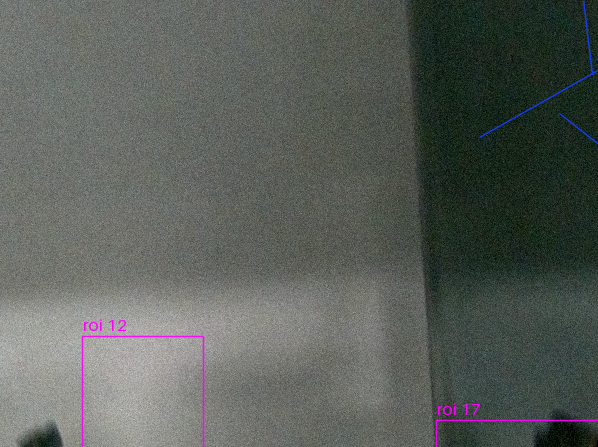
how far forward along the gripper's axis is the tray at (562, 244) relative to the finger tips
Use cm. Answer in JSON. {"estimate_cm": 3}
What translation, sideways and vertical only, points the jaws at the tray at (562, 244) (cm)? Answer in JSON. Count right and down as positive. {"right_cm": 6, "down_cm": -2}
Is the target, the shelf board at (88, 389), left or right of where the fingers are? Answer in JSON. {"estimate": "left"}
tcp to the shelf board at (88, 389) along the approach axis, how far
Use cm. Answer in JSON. {"estimate_cm": 2}
